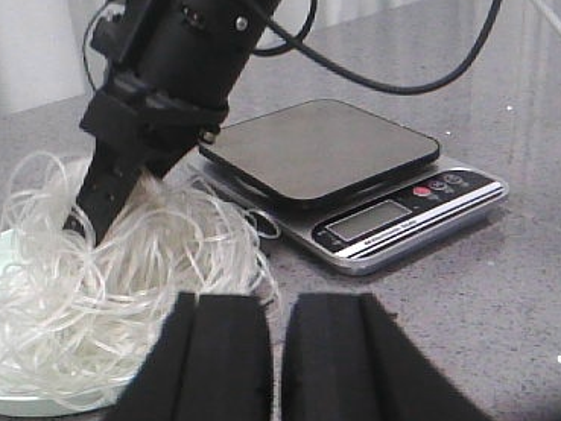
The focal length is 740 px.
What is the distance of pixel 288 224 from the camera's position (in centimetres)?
47.0

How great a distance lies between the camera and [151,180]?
385 millimetres

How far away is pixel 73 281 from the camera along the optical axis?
35.6 cm

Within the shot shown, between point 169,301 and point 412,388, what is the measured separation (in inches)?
11.18

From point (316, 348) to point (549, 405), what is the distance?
28.5cm

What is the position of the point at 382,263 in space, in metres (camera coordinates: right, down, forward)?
(0.060, 0.031, 0.443)

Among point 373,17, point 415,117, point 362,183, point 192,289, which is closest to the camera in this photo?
point 192,289

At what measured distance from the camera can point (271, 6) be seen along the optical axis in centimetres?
34.5

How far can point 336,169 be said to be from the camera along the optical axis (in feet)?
1.638

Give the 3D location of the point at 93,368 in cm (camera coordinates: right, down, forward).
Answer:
(-8.6, 7.3, 34.9)

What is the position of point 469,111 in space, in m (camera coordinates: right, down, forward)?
(0.168, -0.088, 0.662)

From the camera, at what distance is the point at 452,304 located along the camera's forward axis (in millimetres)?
417

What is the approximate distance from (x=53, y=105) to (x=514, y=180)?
18.91 inches

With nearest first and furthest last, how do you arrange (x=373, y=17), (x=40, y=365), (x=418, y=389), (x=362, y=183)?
1. (x=418, y=389)
2. (x=40, y=365)
3. (x=362, y=183)
4. (x=373, y=17)

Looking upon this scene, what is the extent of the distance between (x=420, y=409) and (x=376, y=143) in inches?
18.02

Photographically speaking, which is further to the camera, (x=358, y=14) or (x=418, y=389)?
(x=358, y=14)

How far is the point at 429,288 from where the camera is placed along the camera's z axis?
43.3 cm

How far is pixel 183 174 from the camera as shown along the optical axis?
1.938ft

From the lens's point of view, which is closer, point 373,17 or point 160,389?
point 160,389

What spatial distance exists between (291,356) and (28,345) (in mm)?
277

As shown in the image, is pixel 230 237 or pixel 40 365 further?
pixel 230 237

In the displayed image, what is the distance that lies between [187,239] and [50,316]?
80 millimetres

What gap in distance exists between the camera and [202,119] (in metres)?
0.357
